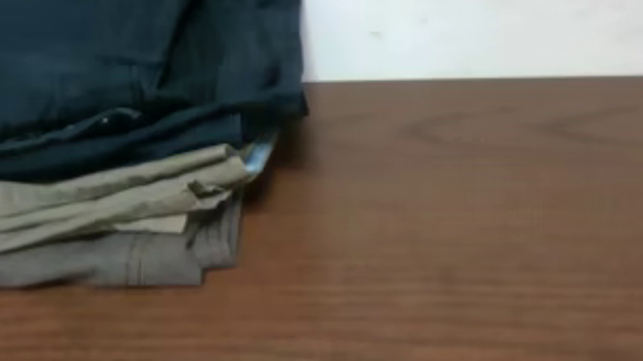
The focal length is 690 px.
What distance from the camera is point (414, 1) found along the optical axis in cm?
56.4

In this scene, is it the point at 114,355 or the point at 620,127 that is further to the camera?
the point at 620,127

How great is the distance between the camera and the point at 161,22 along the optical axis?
46.6 centimetres

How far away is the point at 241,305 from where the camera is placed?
36.7 cm

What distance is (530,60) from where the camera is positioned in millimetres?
583

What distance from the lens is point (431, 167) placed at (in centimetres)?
47.3

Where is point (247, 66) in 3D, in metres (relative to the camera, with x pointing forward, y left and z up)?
(0.433, 0.043, 0.070)

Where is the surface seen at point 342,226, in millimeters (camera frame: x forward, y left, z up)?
(421, -14, -28)

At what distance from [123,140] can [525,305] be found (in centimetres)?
23.1

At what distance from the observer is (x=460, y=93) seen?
57.3 cm

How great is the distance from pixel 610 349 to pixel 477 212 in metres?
0.13

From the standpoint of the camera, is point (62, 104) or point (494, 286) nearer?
point (494, 286)

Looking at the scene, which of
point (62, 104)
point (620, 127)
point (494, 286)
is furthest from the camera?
point (620, 127)

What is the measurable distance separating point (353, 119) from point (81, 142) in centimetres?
21.7

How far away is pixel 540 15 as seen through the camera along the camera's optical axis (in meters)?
0.56

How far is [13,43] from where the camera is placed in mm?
445

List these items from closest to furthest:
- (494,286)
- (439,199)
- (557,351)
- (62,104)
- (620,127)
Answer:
1. (557,351)
2. (494,286)
3. (62,104)
4. (439,199)
5. (620,127)

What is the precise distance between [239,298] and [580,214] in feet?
0.70

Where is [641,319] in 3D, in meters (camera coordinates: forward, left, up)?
(0.332, -0.165, -0.072)

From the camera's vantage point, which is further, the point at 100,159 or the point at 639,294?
the point at 100,159

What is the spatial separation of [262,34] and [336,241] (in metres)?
0.16

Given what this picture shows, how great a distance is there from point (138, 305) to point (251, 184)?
0.401 ft

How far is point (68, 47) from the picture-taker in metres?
0.45
